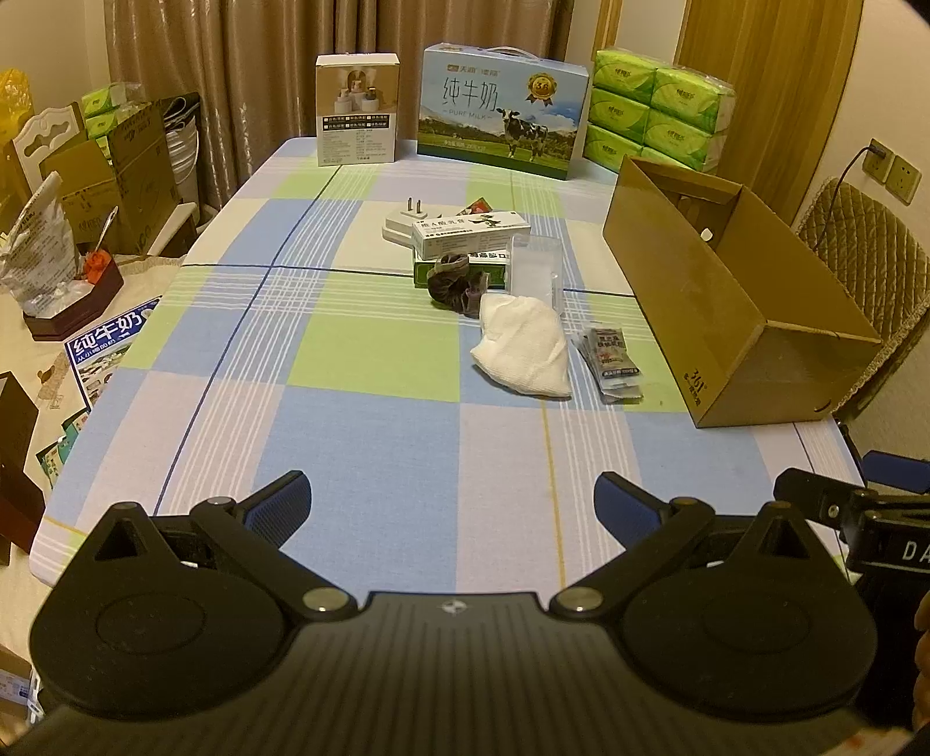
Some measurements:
<question>How wide do my fingers need to spread to hold the white cloth at 521,350? Give it in m.</question>
<answer>about 0.073 meters</answer>
<question>When you look at this photo, can you tell me which of the two, the white cloth at 521,350 or the small product box at 356,88, is positioned farther away from the camera that took it?</question>
<answer>the small product box</answer>
<question>Depth-wise, which is further back, the milk carton case at 492,106 or the cardboard box at 760,337?</question>
<answer>the milk carton case</answer>
